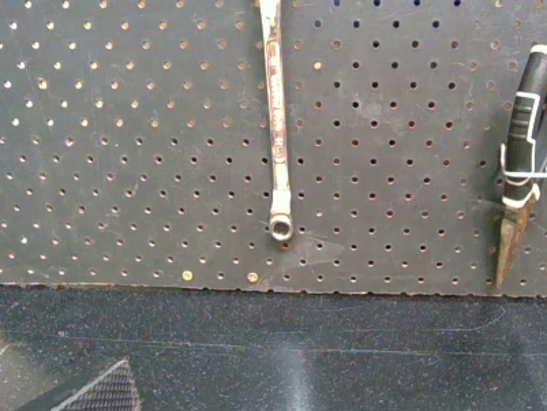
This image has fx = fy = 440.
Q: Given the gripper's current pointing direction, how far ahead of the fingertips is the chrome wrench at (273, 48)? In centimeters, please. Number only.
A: 23.2
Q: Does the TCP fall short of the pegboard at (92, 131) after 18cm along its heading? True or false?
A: true
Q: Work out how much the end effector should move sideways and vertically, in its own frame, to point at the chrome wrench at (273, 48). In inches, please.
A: left by 2.3, then up by 1.8
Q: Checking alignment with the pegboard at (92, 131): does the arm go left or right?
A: left
